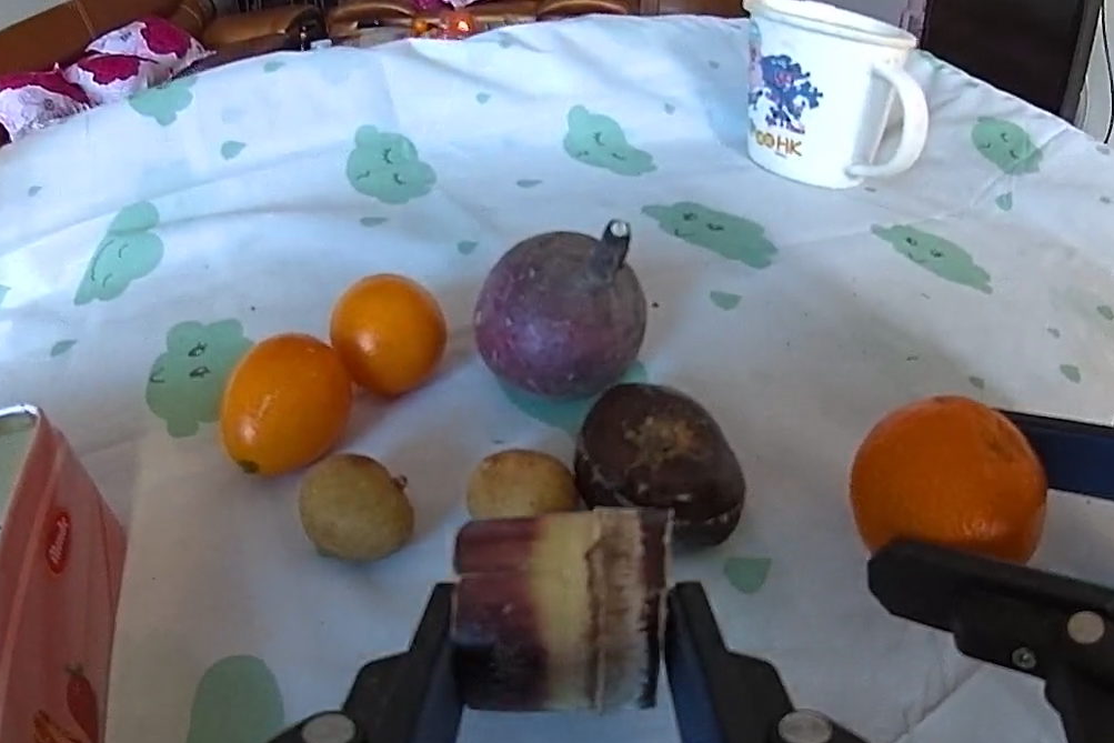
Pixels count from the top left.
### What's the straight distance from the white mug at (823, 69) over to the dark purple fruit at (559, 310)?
Roughly 0.235 metres in a straight line.

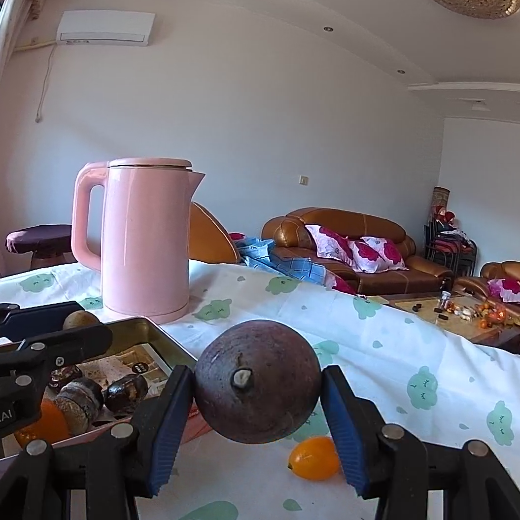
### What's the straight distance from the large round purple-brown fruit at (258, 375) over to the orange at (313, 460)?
Roughly 0.140 metres in a straight line.

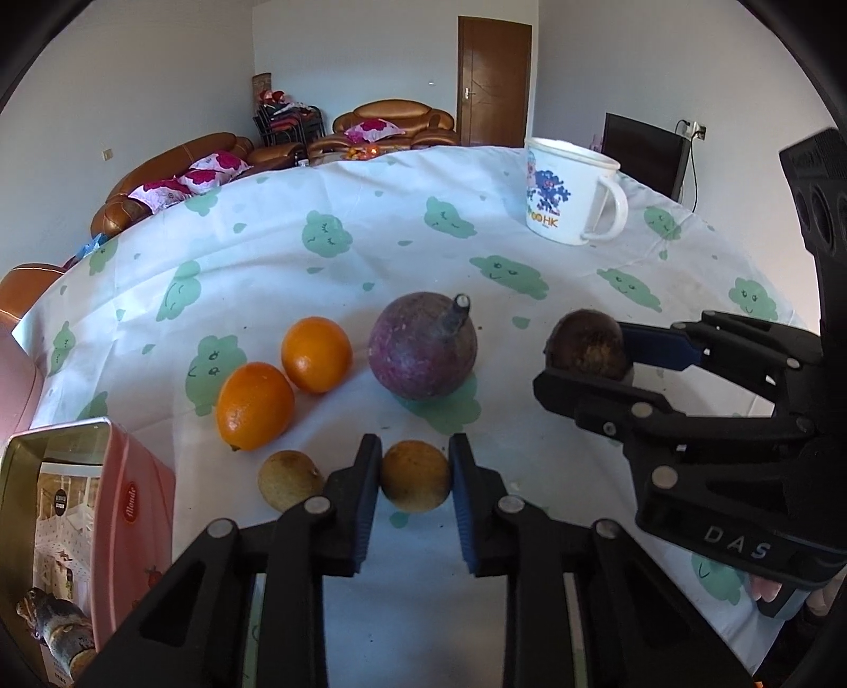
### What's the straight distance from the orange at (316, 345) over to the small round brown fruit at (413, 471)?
Roughly 0.078 metres in a straight line.

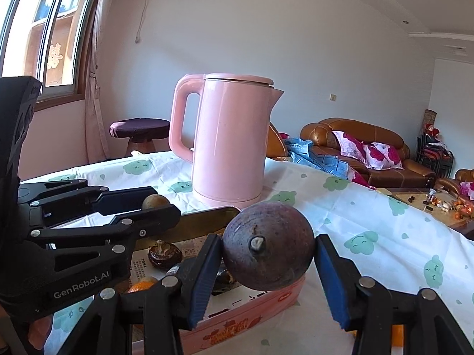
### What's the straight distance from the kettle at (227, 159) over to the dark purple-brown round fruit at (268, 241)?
Roughly 0.279 metres in a straight line.

